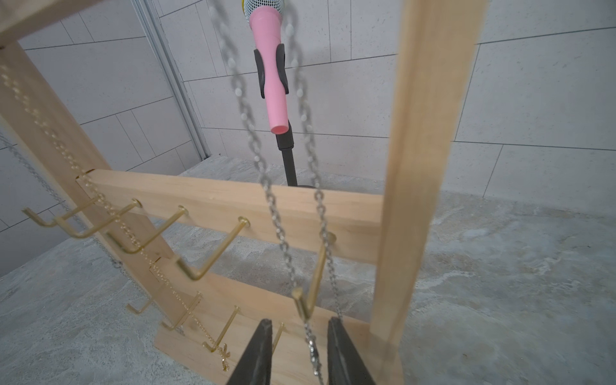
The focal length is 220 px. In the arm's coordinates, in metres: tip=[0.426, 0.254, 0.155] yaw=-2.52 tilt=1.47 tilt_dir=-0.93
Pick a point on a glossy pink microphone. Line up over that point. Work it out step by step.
Glossy pink microphone: at (271, 66)
Where the gripper would land: below the picture
Error right in the picture ≈ -0.020 m
Error up in the picture ≈ 0.235 m
Picture right, in the arm's axes = (cos(yaw), sin(yaw)) = (cos(-2.52), sin(-2.52)) = (-0.813, -0.582)
Picture up, in the arm's axes = (-sin(yaw), cos(yaw)) = (0.582, -0.813)
Move = error right * picture right + error up * picture up = -0.020 * (-0.813, -0.582) + 0.235 * (0.582, -0.813) = (0.153, -0.179) m
Target = tip + move = (0.426, 0.254) + (0.153, -0.179) = (0.579, 0.075) m
Distance to move = sqrt(0.153^2 + (-0.179)^2) = 0.235 m
Lined up to begin with (within 0.02 m)? 0.235 >= 0.02, so no
